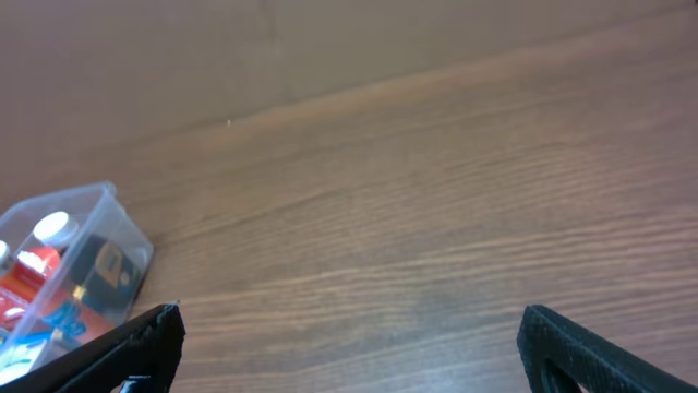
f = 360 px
Can you estimate how wide the white cap at (57, 227) actually is?
[A] 2.0 cm
[B] 3.2 cm
Answer: [B]
Calculate the distance from the white cap at (57, 227) to the container at (79, 307).
[A] 3.8 cm
[B] 15.5 cm
[C] 7.7 cm
[D] 31.2 cm
Answer: [C]
What distance separates the white cap at (57, 227) from the camera?
[A] 32.5 cm
[B] 67.1 cm
[C] 138.8 cm
Answer: [A]
